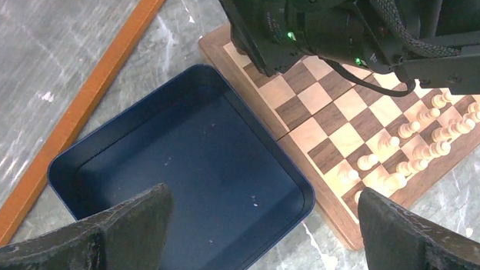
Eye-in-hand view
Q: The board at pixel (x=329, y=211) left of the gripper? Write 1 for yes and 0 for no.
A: 0
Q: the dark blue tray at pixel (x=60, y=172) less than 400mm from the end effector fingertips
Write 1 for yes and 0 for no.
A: 1
